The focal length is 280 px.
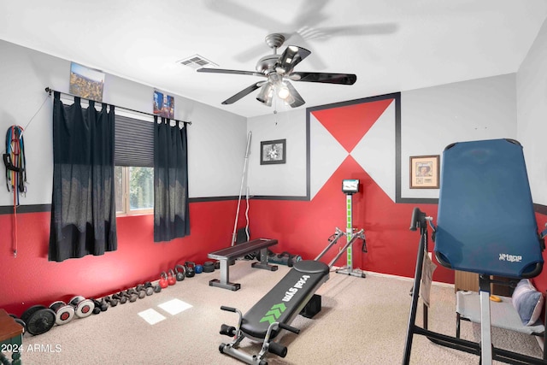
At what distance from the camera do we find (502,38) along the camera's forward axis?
8.16 feet

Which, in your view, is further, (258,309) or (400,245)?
(400,245)

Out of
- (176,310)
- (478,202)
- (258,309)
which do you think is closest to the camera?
(478,202)

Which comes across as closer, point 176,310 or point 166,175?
point 176,310

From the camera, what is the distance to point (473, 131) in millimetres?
3463

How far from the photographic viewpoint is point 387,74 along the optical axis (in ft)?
10.8

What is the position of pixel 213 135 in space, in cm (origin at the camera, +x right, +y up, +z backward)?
(-101, 79, -462)

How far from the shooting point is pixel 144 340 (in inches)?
92.7

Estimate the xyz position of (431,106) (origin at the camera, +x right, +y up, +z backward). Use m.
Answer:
(2.12, 1.02, -3.70)

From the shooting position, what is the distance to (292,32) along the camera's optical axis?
7.87ft

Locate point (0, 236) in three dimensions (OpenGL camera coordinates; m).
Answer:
(-2.43, -0.48, -2.45)

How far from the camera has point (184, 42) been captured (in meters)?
2.56

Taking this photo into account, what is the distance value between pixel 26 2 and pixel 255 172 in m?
3.75

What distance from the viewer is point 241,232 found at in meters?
5.13

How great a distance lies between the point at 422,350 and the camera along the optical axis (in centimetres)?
218

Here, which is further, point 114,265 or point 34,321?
point 114,265

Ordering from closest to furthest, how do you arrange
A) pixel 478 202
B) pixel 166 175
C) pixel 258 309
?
1. pixel 478 202
2. pixel 258 309
3. pixel 166 175

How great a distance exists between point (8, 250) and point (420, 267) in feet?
11.1

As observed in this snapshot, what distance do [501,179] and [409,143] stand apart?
2.50 metres

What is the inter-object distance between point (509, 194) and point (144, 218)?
3.65 meters

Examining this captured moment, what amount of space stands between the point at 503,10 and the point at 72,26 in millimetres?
3458

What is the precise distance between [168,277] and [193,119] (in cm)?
234

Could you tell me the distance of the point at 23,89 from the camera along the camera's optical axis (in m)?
2.59
